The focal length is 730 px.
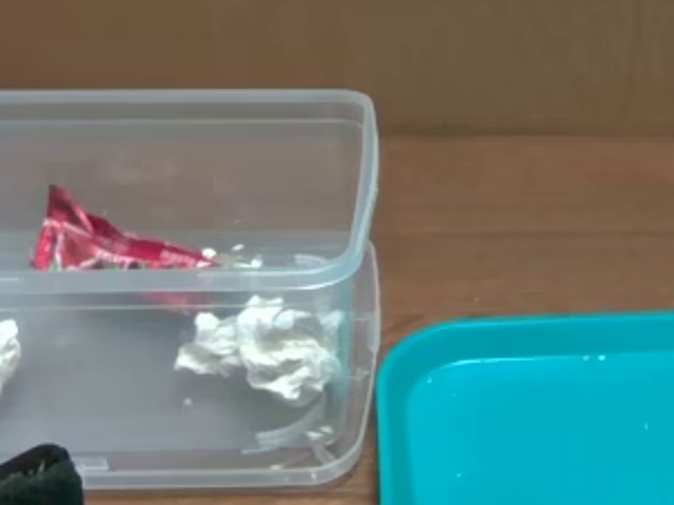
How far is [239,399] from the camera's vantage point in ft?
1.099

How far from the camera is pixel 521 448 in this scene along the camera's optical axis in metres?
0.311

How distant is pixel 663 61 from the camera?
0.565 metres

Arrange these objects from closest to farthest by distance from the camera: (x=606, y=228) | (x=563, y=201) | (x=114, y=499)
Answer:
(x=114, y=499) < (x=606, y=228) < (x=563, y=201)

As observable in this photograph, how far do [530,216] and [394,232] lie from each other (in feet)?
0.314

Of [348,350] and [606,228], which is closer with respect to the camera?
[348,350]

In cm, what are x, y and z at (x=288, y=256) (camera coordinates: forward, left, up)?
(44.4, 2.8, -0.2)

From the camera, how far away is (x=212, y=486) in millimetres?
310

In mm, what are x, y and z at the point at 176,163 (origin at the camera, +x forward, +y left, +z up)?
(429, 90, 51)

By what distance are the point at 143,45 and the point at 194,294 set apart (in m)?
0.401

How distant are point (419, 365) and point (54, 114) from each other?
245 mm

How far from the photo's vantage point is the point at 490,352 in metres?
0.363

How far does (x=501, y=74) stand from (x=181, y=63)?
263 millimetres

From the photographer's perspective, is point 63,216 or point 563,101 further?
point 563,101

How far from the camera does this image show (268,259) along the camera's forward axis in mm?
446

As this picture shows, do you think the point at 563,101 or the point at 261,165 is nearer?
the point at 261,165

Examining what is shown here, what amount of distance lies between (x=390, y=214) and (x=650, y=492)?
266 millimetres

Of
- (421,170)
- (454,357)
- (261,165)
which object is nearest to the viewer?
(454,357)

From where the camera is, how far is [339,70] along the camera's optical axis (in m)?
0.596

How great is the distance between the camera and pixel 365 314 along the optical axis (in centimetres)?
39.7

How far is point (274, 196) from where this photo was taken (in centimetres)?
43.3

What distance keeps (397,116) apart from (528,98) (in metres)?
0.112

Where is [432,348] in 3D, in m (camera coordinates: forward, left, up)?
(0.360, -0.049, -0.048)
